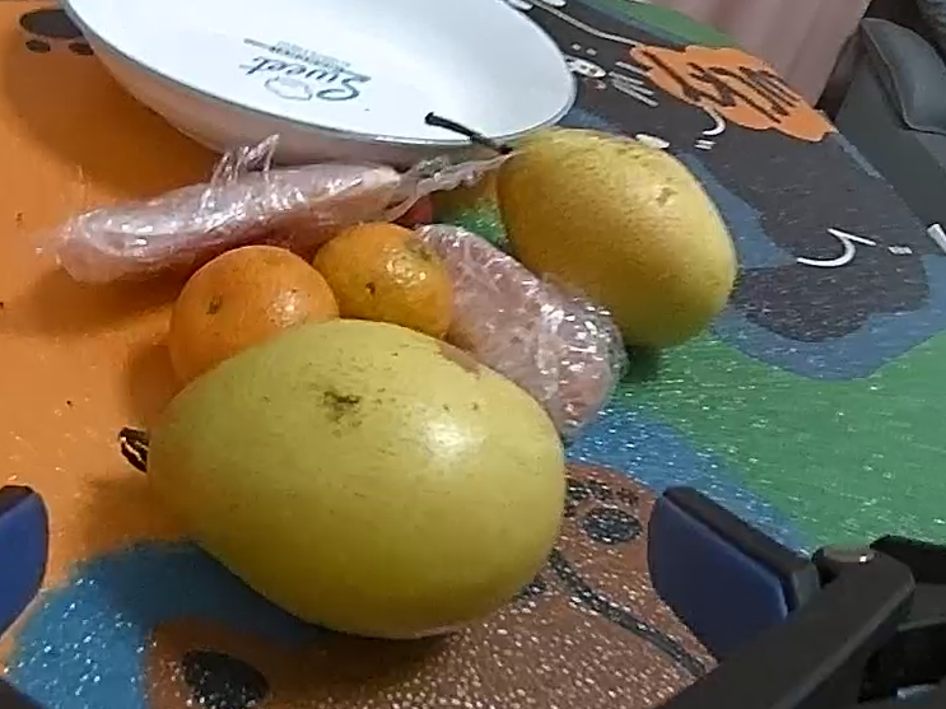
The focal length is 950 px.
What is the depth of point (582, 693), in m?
0.19
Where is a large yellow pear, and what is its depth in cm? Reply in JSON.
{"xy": [377, 481], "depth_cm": 16.4}
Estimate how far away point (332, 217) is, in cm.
26.0
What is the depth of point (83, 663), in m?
0.17
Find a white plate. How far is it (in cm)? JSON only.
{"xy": [250, 28], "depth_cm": 40.3}
